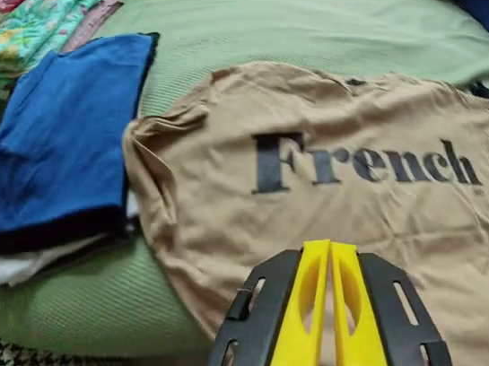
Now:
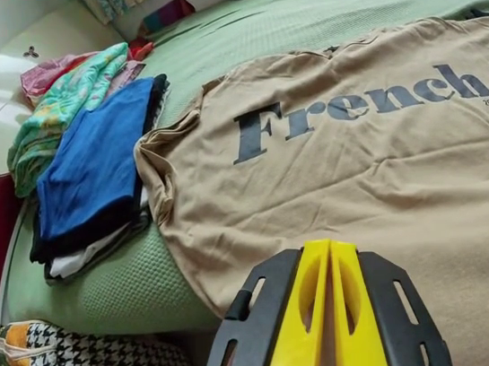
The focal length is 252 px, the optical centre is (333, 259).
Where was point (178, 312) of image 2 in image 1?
[170, 344]
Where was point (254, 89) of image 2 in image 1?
[272, 101]
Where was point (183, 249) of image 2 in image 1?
[192, 286]
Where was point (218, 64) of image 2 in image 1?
[223, 43]
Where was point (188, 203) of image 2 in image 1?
[194, 228]
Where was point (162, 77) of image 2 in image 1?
[155, 37]
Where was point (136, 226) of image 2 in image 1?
[117, 240]
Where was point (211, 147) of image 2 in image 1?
[221, 161]
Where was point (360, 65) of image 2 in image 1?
[382, 118]
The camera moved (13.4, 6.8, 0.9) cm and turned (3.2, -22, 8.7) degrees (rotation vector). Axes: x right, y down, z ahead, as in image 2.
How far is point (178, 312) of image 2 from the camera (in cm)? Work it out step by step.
Same point in image 1: (170, 344)
Lens distortion: too large to triangulate
Estimated depth ≈ 28.6 cm
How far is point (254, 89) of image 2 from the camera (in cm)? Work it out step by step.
Same point in image 1: (272, 101)
Lens distortion: too large to triangulate
Estimated depth ≈ 33.5 cm
